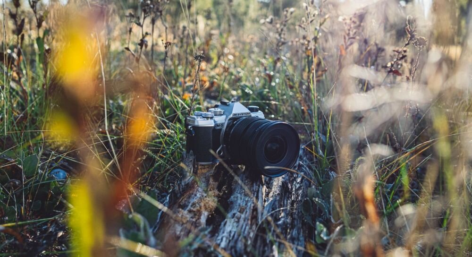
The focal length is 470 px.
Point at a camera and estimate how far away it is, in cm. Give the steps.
Position in the image: (242, 138)
Edges: (186, 125), (298, 151)
Size in pixels = √((298 − 186)² + (151 − 125)²) = 115 px
Physical size ≈ 15.6 cm
Depth = focal length × physical size / size in pixels = 470 × 15.6 / 115 = 63.8 cm
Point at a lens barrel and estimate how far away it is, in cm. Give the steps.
Position in the image: (262, 145)
Edges: (224, 133), (298, 154)
Size in pixels = √((298 − 224)² + (154 − 133)²) = 77 px
Physical size ≈ 10.2 cm
Depth = focal length × physical size / size in pixels = 470 × 10.2 / 77 = 62.3 cm
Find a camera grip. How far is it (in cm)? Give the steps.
Position in the image: (202, 144)
Edges: (202, 126), (203, 163)
Size in pixels = √((203 − 202)² + (163 − 126)²) = 37 px
Physical size ≈ 5.0 cm
Depth = focal length × physical size / size in pixels = 470 × 5.0 / 37 = 63.5 cm
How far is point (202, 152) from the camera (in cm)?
63.3
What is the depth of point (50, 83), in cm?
74.5
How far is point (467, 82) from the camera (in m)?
0.748
